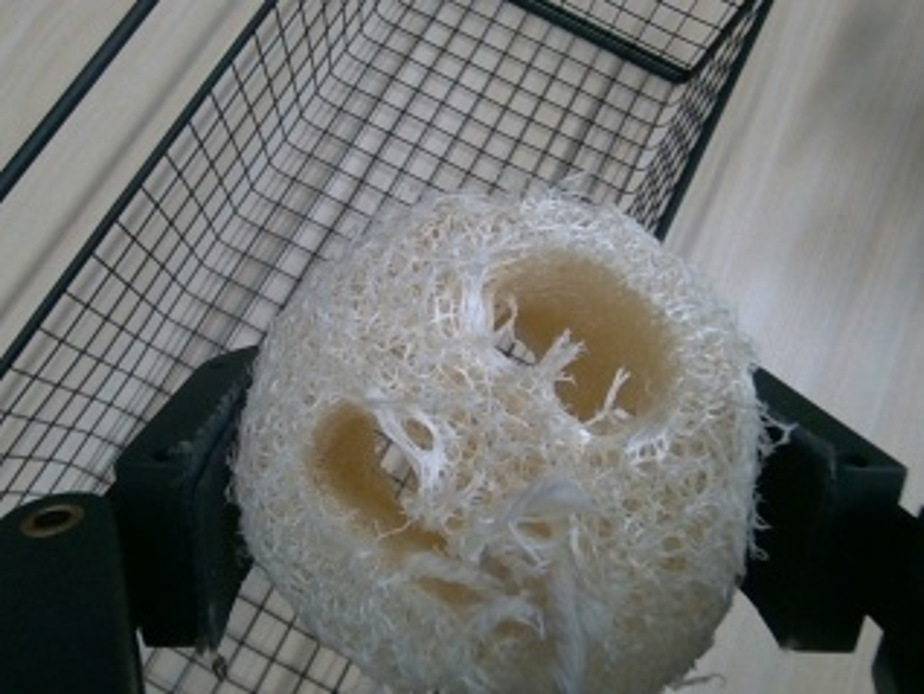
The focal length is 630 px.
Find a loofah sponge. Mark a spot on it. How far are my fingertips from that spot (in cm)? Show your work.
Where the fingertips would meet: at (472, 390), depth ≈ 11.4 cm
Loofah sponge: at (501, 431), depth ≈ 6.8 cm
Forward = object depth − fingertip depth = 6.8 − 11.4 = -4.6 cm
Right of the fingertips ≈ -0.1 cm
Down from the fingertips ≈ 0.1 cm
Distance = √(forward² + right² + down²) = √((-4.6)² + (-0.1)² + 0.1²) = 4.6 cm
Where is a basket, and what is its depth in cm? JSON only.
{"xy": [373, 103], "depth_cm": 28.5}
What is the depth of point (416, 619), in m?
0.065
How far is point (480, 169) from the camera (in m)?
0.280
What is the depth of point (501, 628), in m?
0.065
